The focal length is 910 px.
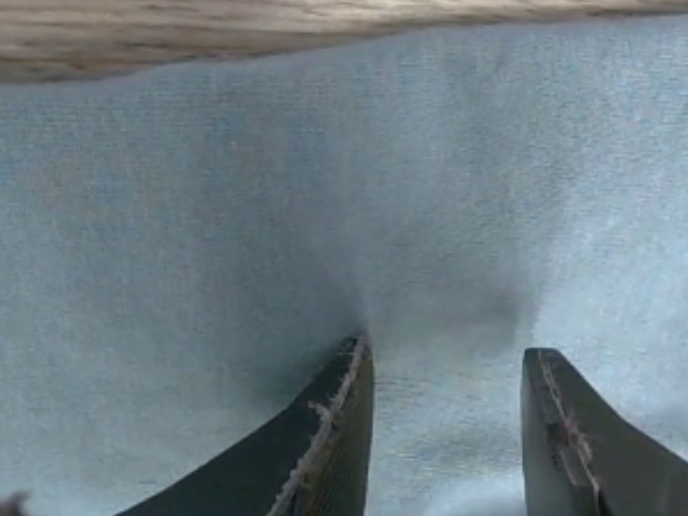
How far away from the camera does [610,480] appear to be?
0.279ft

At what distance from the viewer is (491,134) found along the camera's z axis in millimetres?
138

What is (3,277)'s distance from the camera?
0.130m

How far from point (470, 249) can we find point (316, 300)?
0.026 metres

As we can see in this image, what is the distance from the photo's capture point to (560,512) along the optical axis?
8.9 cm

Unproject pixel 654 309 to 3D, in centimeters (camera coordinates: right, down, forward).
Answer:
(5.8, 1.0, 16.4)

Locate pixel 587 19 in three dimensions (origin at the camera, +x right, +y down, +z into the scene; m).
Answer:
(0.038, -0.037, 0.135)

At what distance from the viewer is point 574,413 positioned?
0.106 m

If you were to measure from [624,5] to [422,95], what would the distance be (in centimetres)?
3.5

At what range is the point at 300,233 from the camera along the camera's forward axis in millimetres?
138

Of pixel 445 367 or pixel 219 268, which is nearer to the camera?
pixel 219 268

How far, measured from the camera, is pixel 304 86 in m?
0.128

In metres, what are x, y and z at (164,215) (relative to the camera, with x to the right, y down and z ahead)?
(-0.025, -0.006, 0.132)

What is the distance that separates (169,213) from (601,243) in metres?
0.072

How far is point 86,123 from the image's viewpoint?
0.123 m

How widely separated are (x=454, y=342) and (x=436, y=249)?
0.062ft

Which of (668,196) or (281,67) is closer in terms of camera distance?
(281,67)

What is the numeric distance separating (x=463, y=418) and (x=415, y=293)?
0.097 feet

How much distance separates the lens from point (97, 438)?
145 millimetres

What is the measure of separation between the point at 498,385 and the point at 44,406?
0.075 metres
